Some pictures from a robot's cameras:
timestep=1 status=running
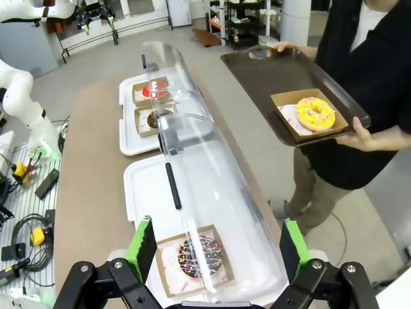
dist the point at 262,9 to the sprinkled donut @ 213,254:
333.9 cm
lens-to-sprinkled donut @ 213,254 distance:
45.6 cm
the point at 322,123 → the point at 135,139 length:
55.6 cm
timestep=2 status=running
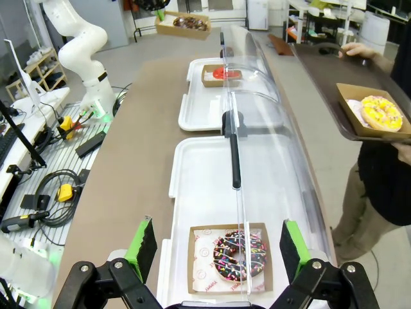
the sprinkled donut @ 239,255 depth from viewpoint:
38.2 cm
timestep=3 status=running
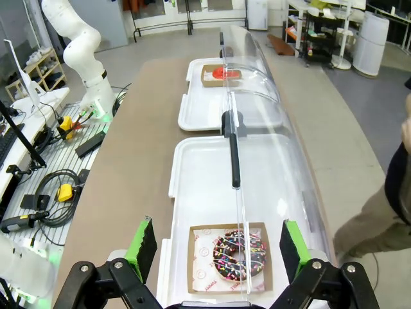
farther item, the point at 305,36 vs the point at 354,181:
the point at 305,36
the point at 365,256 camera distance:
111.0 cm
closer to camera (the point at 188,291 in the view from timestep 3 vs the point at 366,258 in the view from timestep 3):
the point at 188,291 in the view from timestep 3
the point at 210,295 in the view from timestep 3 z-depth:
36.3 cm
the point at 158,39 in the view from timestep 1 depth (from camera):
346.2 cm
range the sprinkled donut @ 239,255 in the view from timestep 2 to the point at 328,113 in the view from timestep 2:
208.0 cm
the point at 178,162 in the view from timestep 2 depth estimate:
55.7 cm
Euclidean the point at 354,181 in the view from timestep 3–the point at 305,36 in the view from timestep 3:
202.6 cm
